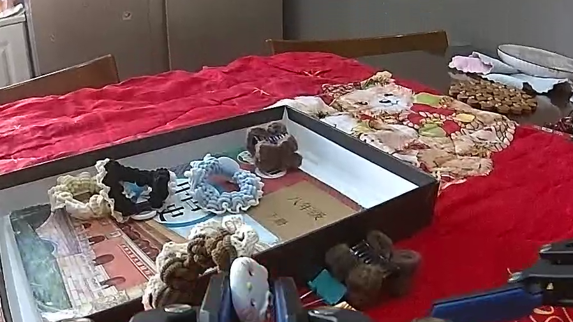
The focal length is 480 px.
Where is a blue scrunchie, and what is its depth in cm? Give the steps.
Location: (219, 201)
Opposite edges: (187, 172), (259, 200)
Apparent size = √((259 − 187)² + (200 − 172)²) = 77 px
True size ≈ 6.3 cm
Depth = focal length × true size / apparent size = 480 × 6.3 / 77 = 39.3 cm
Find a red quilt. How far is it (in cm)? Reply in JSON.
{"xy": [549, 189], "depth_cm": 41.1}
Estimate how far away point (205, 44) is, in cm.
162.1
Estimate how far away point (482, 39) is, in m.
1.083
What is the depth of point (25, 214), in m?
0.376
